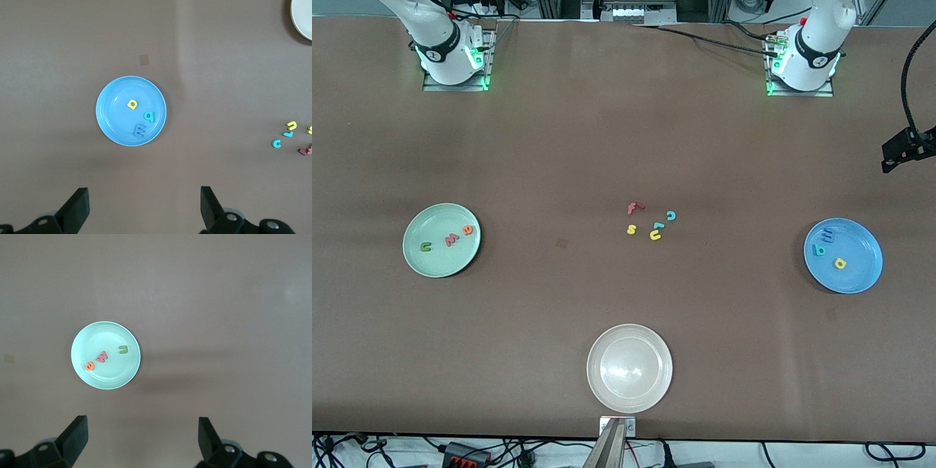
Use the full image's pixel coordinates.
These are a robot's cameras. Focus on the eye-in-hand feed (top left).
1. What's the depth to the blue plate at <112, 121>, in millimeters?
550
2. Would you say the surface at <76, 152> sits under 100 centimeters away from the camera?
Yes
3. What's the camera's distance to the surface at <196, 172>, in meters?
0.576
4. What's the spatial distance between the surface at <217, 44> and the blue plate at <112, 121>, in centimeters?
37.0
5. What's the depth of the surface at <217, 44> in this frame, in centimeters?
53.0
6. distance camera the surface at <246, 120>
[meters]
0.556
